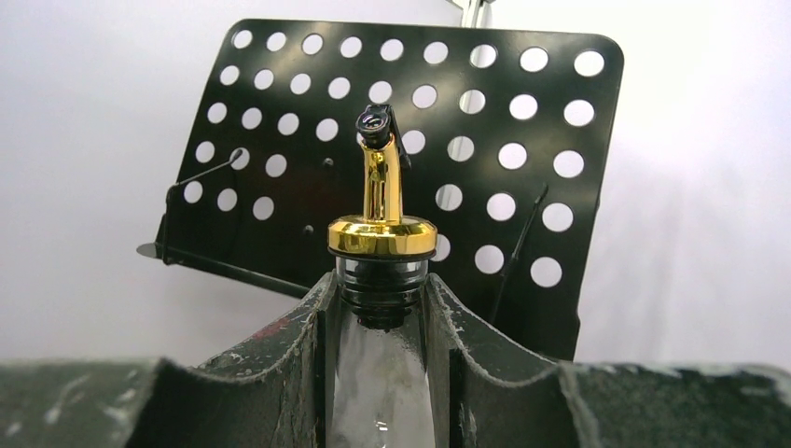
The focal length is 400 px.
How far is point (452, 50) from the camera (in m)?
0.358
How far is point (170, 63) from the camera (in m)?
0.497
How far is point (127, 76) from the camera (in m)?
0.477
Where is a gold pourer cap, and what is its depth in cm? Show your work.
Location: (380, 233)
Edge pixels: (382, 105), (382, 258)
Size in pixels = 258 - 105 = 153 px
True size ≈ 4.8 cm
Distance from the camera = focal length × true size / size in pixels = 400 × 4.8 / 153 = 12.5 cm
